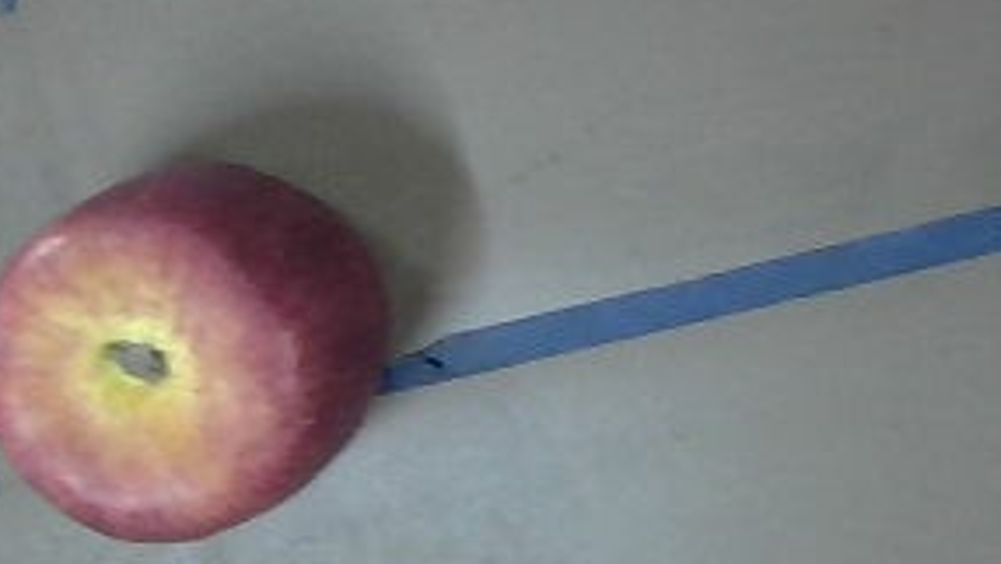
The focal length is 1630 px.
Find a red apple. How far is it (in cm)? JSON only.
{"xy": [180, 355], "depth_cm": 30.3}
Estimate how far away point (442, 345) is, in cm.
36.0
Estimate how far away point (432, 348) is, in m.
0.361
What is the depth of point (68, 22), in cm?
35.6
